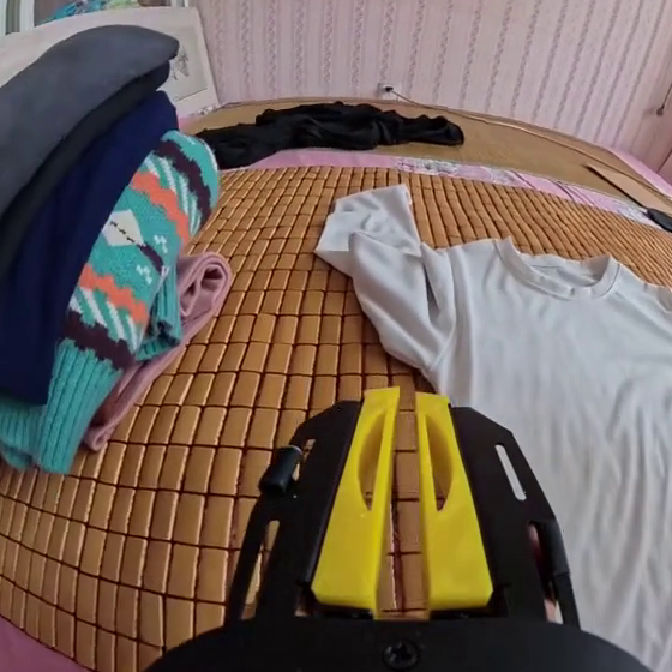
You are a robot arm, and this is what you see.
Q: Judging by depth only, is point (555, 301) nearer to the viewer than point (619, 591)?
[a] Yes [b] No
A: b
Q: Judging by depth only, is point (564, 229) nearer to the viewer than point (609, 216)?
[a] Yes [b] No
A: a
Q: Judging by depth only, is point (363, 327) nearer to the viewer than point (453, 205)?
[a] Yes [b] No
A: a
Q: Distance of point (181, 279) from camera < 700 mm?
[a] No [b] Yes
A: b
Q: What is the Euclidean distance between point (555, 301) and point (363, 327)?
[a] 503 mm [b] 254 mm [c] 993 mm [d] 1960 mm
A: b
